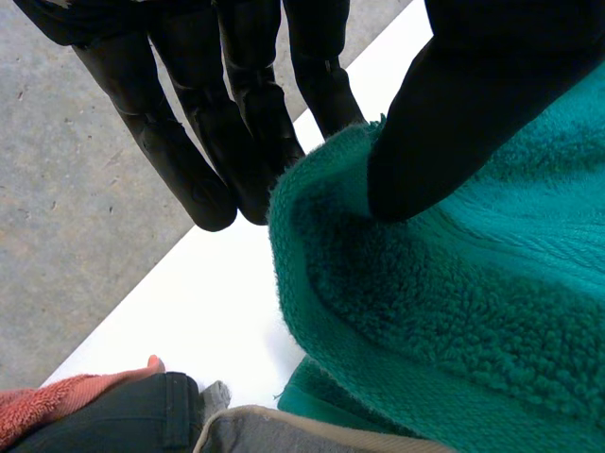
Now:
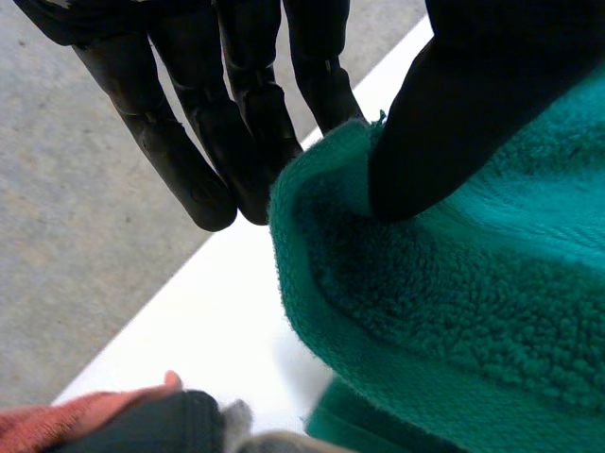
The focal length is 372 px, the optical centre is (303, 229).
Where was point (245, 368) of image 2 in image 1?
[224, 352]
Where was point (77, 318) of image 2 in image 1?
[61, 306]
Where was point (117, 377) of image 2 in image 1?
[102, 362]
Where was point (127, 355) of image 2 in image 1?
[111, 341]
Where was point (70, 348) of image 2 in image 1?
[54, 335]
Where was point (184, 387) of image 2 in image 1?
[165, 370]
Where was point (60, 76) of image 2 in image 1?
[39, 64]
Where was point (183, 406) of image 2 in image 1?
[163, 387]
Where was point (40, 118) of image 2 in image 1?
[18, 106]
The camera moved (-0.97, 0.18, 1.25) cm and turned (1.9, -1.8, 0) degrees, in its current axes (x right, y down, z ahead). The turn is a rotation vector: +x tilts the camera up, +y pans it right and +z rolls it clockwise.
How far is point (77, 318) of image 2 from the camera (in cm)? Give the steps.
In image 1: (61, 306)
Lens distortion: small
With the camera's turn undone = (61, 306) rotated by (-1.9, 1.8, 0) degrees = (76, 317)
Parallax in x = 76 - 77 = -1 px, too small to triangulate
Depth ≈ 49.1 cm
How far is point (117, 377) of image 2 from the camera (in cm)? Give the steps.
In image 1: (102, 362)
Lens distortion: small
With the camera's turn undone = (102, 362) rotated by (-1.9, 1.8, 0) degrees = (114, 374)
Parallax in x = 114 - 117 = -3 px, too small to triangulate
Depth ≈ 43.0 cm
